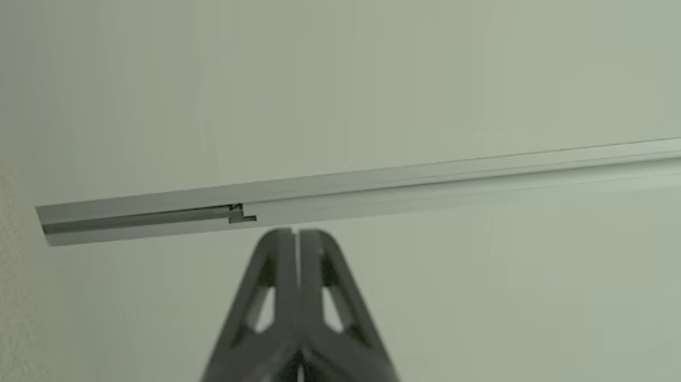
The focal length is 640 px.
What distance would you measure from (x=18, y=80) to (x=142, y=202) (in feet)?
0.630

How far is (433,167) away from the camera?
31.01 inches

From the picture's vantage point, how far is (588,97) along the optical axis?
2.517ft

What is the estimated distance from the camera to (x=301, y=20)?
0.671 metres

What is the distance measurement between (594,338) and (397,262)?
13.94 inches

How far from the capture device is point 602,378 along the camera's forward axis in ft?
3.343

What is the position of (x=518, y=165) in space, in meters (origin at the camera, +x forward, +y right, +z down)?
(0.805, 0.222, -0.034)

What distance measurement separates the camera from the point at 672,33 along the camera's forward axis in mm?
735

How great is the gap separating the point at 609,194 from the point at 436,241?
0.767 feet

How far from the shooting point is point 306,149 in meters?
0.752

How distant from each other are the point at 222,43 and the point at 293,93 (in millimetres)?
96

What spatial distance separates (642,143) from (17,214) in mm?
718

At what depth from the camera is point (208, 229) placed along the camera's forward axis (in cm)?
79.1

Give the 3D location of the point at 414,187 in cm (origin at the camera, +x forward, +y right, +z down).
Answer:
(80.4, 9.3, -0.7)

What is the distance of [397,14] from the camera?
684 mm

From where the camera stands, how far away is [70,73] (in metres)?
0.657

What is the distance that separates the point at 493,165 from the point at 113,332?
0.547 m

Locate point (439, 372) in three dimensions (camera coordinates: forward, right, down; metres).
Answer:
(0.959, 0.149, 0.271)
